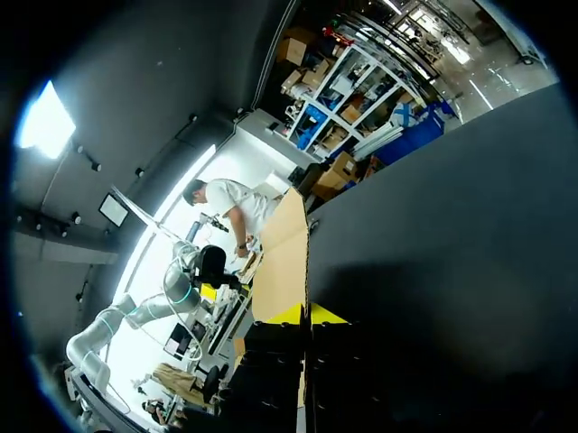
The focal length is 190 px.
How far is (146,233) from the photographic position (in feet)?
7.693

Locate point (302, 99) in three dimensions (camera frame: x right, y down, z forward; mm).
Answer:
(-1, -2113, 2509)

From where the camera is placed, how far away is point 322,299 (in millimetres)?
325

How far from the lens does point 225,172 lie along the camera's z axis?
3.295 m

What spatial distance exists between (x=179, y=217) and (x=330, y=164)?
2.686 m

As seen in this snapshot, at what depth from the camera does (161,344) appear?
2.217 m

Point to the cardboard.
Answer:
(284, 262)

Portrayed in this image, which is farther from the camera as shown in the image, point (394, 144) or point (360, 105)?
point (360, 105)

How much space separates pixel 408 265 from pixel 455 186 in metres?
0.128

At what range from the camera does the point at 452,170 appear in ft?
0.678

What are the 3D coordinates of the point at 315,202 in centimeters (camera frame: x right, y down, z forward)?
(16.1, -37.3, 241.2)

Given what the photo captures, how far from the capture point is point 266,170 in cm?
358.4

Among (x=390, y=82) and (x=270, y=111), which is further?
(x=270, y=111)

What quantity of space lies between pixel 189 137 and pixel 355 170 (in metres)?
3.147

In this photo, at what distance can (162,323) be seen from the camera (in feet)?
7.907

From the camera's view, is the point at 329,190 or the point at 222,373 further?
the point at 222,373

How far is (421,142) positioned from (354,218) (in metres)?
1.986

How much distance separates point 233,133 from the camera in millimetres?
3345
